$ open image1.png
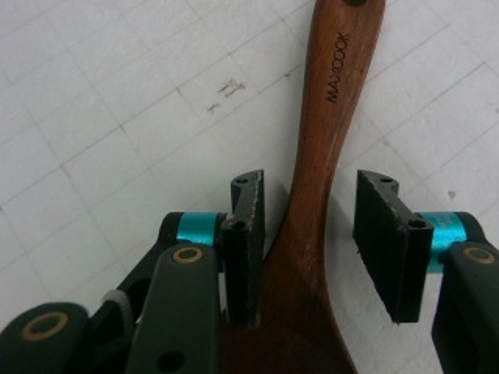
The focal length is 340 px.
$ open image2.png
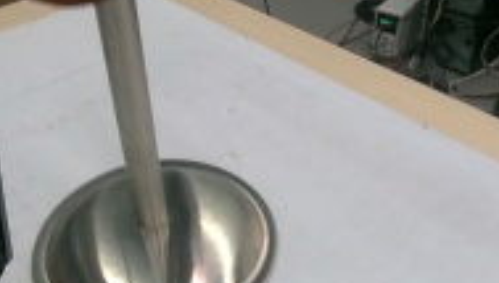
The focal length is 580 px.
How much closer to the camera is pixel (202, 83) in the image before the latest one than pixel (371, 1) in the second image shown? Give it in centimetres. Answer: 196 centimeters
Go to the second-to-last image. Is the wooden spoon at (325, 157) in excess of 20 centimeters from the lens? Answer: nope
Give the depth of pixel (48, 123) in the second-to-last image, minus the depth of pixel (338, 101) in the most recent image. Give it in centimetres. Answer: -34 centimeters
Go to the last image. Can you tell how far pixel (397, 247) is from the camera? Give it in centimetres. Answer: approx. 35 centimeters
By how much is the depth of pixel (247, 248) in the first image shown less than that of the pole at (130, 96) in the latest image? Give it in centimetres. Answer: 21 centimeters
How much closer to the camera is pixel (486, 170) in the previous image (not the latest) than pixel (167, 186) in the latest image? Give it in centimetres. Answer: 28 centimeters
